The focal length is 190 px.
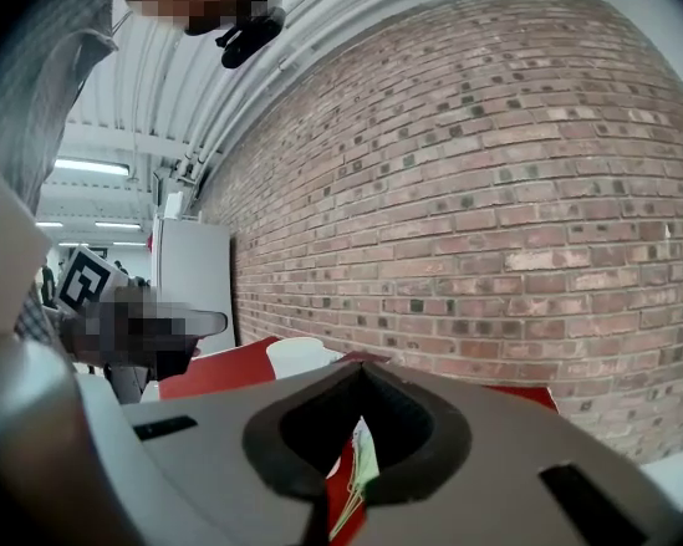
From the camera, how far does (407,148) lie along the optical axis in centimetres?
53.4

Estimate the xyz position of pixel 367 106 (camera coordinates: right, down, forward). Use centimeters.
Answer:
(9.3, -69.1, 62.6)

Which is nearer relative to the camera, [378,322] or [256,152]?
[378,322]

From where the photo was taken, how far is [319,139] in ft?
2.640

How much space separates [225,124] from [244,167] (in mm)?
521

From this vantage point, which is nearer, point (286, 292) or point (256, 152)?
point (286, 292)

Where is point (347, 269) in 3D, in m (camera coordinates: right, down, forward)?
(0.023, -0.014, 0.700)

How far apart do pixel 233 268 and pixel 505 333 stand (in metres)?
1.717

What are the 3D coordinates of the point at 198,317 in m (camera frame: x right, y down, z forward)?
(-0.151, 0.046, 0.174)

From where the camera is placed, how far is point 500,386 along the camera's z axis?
0.367 m

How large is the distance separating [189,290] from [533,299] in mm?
1686

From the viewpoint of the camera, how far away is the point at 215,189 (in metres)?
1.978

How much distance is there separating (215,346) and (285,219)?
1.055 metres

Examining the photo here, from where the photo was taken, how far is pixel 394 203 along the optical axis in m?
0.571

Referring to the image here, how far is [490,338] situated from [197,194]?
3.913m

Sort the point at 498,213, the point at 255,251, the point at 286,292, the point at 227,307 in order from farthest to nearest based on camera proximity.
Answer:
1. the point at 227,307
2. the point at 255,251
3. the point at 286,292
4. the point at 498,213

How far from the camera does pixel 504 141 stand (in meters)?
0.344

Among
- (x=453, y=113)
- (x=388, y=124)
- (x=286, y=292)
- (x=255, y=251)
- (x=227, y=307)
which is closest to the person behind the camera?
(x=453, y=113)

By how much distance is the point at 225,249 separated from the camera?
131.8 centimetres

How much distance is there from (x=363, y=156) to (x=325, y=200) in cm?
24.0

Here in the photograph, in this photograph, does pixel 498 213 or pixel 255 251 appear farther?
pixel 255 251

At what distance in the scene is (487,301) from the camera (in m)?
0.407

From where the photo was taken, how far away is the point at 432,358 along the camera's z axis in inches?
19.72
